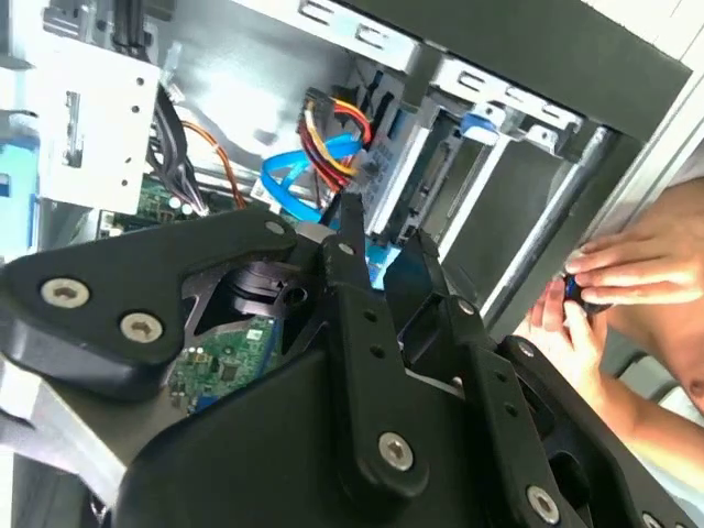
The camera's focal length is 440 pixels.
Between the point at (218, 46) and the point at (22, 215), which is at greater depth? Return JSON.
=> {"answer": "point at (218, 46)"}
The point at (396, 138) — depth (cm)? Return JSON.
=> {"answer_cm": 24}
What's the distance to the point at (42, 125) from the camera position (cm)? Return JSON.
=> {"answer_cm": 15}
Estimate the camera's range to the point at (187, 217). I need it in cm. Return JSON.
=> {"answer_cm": 33}
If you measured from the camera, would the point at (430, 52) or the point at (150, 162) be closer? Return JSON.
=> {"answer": "point at (430, 52)"}
